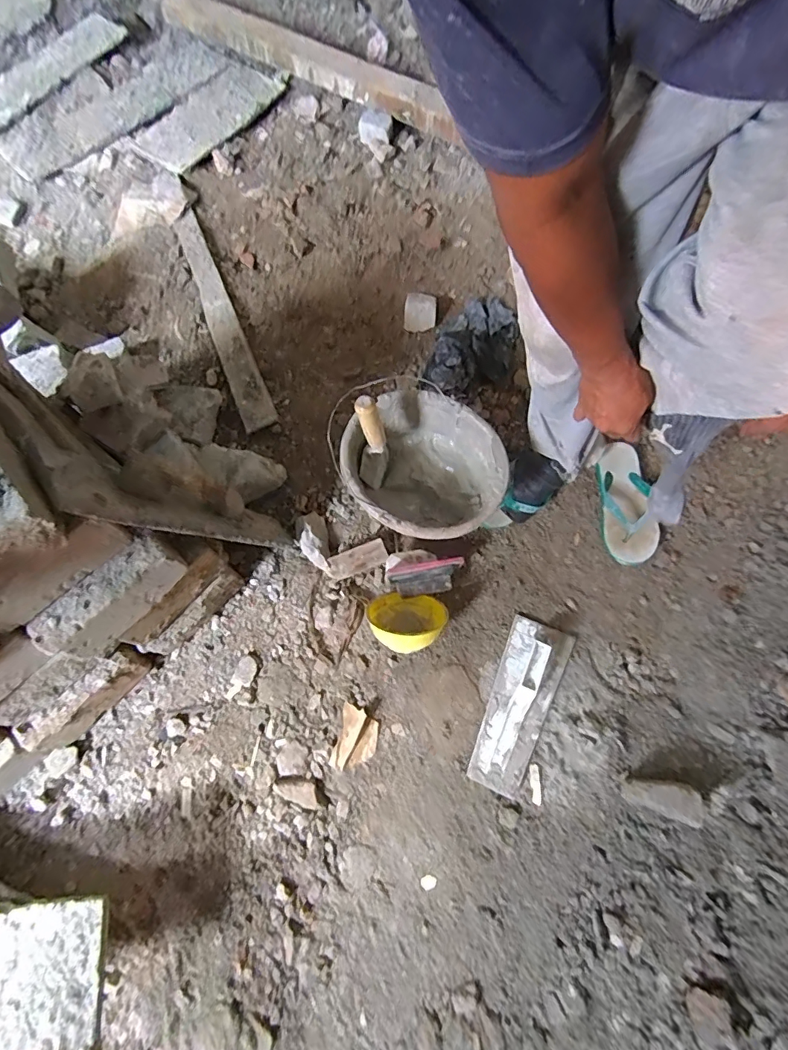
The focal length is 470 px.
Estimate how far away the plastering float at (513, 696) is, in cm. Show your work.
Edge pixels: (547, 626), (488, 790)
True span ≈ 30.5 cm
Span in pixels = √((547 - 488)² + (790 - 626)²) = 174 px
Distance = focal length × true span / span in pixels = 470 × 30.5 / 174 = 82.4 cm
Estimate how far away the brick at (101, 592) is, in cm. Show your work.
Edge pixels: (44, 652), (172, 551)
True span ≈ 24.1 cm
Span in pixels = √((172 - 44)² + (652 - 551)²) = 163 px
Distance = focal length × true span / span in pixels = 470 × 24.1 / 163 = 69.5 cm
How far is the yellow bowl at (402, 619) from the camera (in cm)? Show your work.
Edge pixels: (365, 617), (448, 617)
True span ≈ 15.1 cm
Span in pixels = 448 - 365 = 83 px
Distance = focal length × true span / span in pixels = 470 × 15.1 / 83 = 85.5 cm
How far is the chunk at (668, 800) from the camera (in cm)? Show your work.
Edge pixels: (622, 783), (706, 812)
True span ≈ 14.0 cm
Span in pixels = √((706 - 622)² + (812 - 783)²) = 89 px
Distance = focal length × true span / span in pixels = 470 × 14.0 / 89 = 73.9 cm
